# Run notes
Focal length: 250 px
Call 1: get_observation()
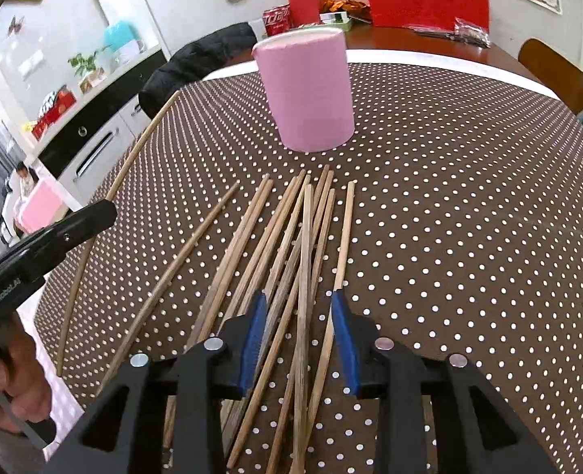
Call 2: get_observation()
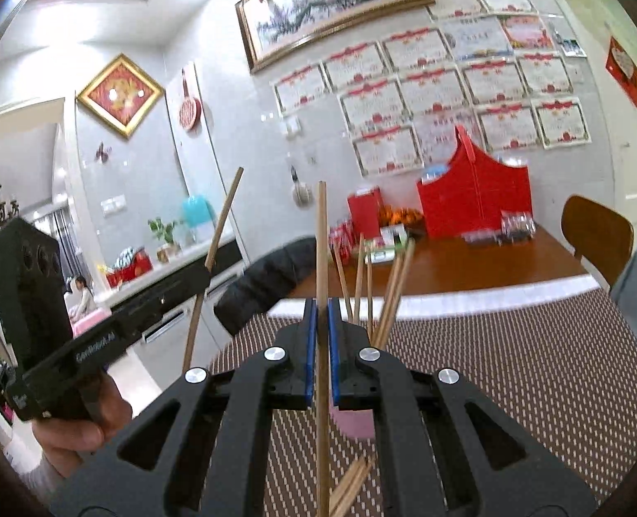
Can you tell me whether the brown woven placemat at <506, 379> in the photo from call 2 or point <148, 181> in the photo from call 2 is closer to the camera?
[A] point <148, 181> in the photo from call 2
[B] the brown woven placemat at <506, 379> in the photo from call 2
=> B
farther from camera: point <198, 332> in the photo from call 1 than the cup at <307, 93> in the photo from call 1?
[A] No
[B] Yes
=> A
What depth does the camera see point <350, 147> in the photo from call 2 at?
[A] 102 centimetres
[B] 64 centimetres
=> A
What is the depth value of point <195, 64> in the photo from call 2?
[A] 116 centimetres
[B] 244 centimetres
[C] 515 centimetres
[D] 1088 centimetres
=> A
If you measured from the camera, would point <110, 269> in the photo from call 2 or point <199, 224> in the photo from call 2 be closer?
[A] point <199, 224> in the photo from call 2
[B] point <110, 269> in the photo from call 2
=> B
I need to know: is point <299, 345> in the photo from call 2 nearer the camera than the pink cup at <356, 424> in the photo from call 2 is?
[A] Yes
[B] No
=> A
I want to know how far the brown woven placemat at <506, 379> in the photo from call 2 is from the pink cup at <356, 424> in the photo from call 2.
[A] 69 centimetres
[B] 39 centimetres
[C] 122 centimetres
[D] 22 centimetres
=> D
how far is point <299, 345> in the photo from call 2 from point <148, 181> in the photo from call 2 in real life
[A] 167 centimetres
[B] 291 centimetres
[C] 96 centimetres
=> A
